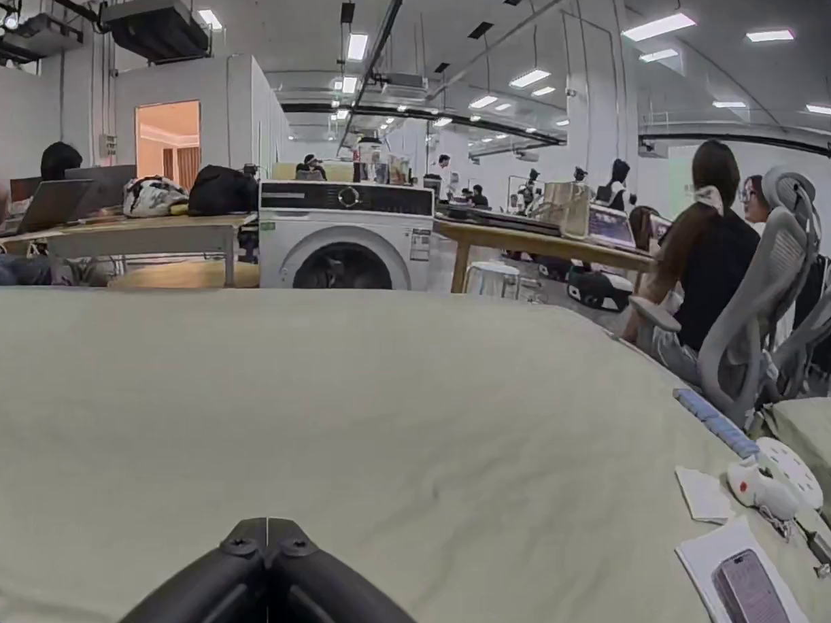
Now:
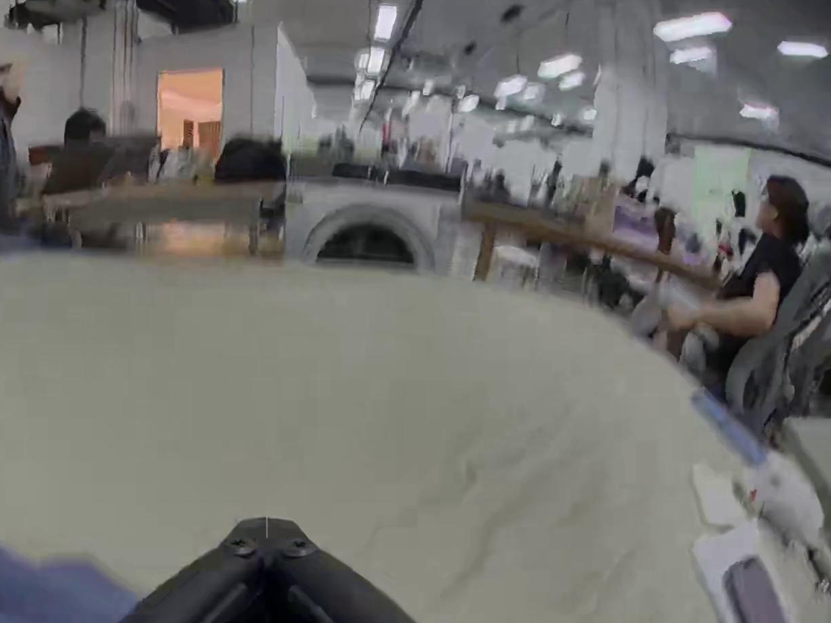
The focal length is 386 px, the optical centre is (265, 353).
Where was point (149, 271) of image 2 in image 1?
[128, 302]
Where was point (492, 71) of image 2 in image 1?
[463, 88]
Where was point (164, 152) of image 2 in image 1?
[139, 184]
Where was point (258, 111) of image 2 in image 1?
[234, 140]
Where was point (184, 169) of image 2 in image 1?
[159, 199]
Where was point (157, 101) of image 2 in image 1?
[135, 133]
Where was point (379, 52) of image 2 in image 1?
[352, 76]
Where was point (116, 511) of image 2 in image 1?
[92, 537]
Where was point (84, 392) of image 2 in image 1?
[62, 423]
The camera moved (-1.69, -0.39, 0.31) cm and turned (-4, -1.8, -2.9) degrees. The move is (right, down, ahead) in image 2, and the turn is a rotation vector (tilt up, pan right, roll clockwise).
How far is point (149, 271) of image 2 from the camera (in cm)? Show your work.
In image 1: (128, 302)
Lens distortion: small
Corrected for the turn = (128, 302) rotated by (4, 1.8, 2.9) degrees = (143, 268)
Disparity in x = 143 - 149 = -6 px, too small to triangulate
Depth by eye: about 86.9 cm
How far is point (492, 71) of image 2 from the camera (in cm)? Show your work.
In image 1: (463, 88)
Lens distortion: too large to triangulate
Depth by eye: about 572.7 cm
